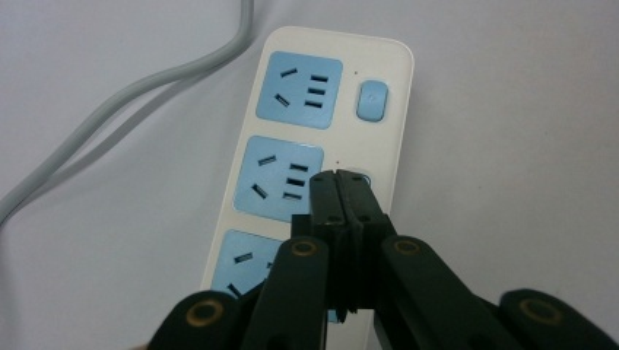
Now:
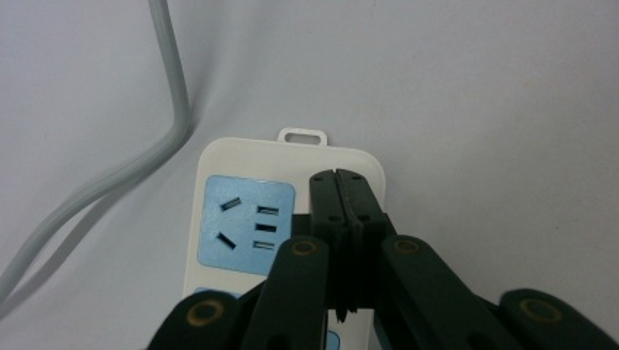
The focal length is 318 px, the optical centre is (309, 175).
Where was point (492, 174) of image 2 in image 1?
[495, 90]
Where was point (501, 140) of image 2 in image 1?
[502, 66]
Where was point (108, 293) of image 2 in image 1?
[153, 172]
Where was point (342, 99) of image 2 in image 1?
[377, 29]
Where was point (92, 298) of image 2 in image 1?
[137, 175]
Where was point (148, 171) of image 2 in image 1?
[207, 72]
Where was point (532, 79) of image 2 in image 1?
[526, 24]
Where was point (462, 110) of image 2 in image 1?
[472, 42]
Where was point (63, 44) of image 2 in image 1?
out of view
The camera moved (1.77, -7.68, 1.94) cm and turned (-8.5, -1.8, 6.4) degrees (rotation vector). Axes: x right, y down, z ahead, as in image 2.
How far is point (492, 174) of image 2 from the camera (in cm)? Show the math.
In image 1: (495, 90)
Lens distortion: small
Without the rotation = (495, 90) rotated by (8.5, 1.8, -6.4) degrees = (506, 12)
Disparity in y = 12 - 174 = -162 px
Pixels from centre = 12 - 175 = -163 px
Depth = (focal length * move down - pixels from centre * move ahead) / disparity = (318 * (-7.68) - (-163) * 1.94) / (-162) = (-2442.24 - (-316.22)) / (-162) = -2126.02 / (-162) = 13.1 cm
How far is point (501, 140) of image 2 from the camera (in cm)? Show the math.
In image 1: (502, 66)
Lens distortion: small
Without the rotation = (502, 66) rotated by (8.5, 1.8, -6.4) degrees = (513, -17)
Disparity in y = -17 - 140 = -157 px
Pixels from centre = -17 - 175 = -192 px
Depth = (focal length * move down - pixels from centre * move ahead) / disparity = (318 * (-7.68) - (-192) * 1.94) / (-157) = (-2442.24 - (-372.48)) / (-157) = -2069.76 / (-157) = 13.2 cm
